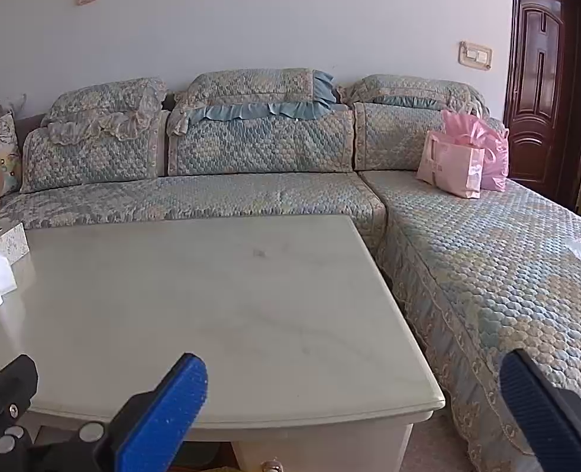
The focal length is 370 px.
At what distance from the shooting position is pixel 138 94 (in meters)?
1.712

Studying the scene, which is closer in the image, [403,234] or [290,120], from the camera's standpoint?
[403,234]

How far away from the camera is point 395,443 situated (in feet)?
1.587

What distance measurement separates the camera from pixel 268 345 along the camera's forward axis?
1.695 ft

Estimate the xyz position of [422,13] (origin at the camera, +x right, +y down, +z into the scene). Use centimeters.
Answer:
(73.0, -136.9, 181.3)

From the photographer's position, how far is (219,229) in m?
0.929

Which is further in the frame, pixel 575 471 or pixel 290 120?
pixel 290 120

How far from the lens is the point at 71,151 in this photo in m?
1.649

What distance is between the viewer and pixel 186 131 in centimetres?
168.2

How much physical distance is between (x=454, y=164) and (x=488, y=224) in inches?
14.44

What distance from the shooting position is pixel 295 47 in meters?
1.885

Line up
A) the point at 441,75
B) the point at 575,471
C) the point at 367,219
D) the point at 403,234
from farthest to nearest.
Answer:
the point at 441,75 > the point at 367,219 > the point at 403,234 > the point at 575,471

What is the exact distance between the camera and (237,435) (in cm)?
39.2

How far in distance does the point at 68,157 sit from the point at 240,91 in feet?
3.220

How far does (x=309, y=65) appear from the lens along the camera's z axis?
1926mm

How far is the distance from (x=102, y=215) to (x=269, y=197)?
0.646m

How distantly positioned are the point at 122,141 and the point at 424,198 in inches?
57.24

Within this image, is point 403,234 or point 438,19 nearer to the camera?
point 403,234

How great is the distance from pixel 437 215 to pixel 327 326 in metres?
0.779

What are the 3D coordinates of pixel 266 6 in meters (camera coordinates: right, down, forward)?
(-0.193, -1.302, 1.788)

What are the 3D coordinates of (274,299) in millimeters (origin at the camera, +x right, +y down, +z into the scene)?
(-30, 109, 629)

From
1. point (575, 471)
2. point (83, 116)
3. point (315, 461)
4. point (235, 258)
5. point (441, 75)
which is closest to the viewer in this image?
point (575, 471)

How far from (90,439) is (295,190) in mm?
1377
